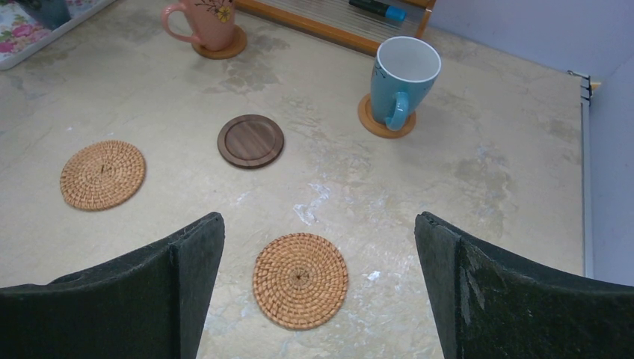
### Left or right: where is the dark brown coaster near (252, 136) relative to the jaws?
Left

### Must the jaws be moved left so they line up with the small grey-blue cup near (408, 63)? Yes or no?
No

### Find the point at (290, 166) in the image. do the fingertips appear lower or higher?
Lower

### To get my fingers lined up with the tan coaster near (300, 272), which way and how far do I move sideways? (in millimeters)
24 mm to the left

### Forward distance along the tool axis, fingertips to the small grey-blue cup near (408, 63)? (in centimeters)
31.9 cm

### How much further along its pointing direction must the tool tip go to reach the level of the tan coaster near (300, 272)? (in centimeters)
7.0 cm

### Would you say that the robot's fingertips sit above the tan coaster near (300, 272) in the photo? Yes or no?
Yes

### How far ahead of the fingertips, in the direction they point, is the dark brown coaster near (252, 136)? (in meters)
0.251 m

